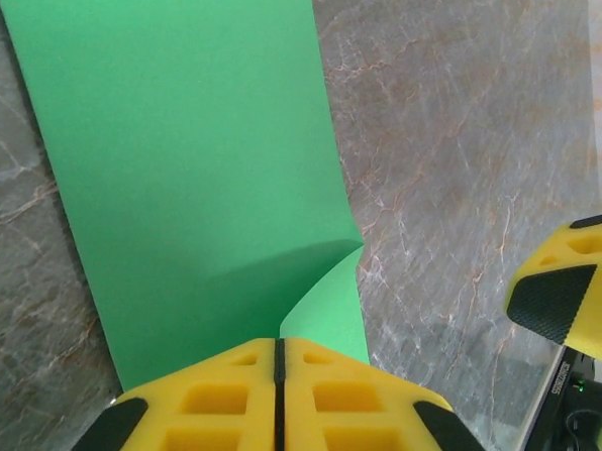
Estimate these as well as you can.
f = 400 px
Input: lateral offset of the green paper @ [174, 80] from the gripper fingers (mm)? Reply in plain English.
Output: Laterally, the green paper @ [174, 80] lies away from the gripper tips by 28 mm to the left.
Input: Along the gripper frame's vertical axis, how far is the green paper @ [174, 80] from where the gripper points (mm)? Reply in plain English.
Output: For the arm to point straight at the green paper @ [174, 80], its up/down shift in the tool frame is 58 mm up.
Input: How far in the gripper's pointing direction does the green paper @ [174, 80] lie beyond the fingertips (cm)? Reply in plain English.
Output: Along where the gripper points, the separation between its tips and the green paper @ [174, 80] is 3.8 cm.
